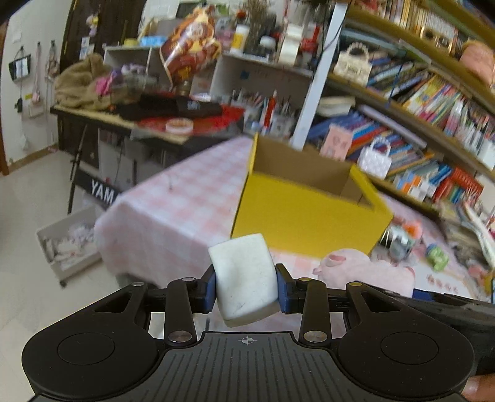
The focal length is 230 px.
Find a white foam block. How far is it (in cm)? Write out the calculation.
Position in the image: (244, 275)
Edge pixels: (237, 237), (252, 322)
Span in pixels = √((252 - 237)² + (322 - 237)²) = 86 px
Real span ≈ 5.1 cm
Depth = focal length · real span / span in pixels = 230 · 5.1 / 86 = 13.6 cm
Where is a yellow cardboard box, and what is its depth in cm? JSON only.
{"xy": [304, 213], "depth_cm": 32.0}
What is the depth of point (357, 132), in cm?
76.5
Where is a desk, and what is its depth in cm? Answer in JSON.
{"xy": [173, 213], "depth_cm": 37.0}
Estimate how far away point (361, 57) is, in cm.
59.0
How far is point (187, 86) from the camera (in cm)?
92.5
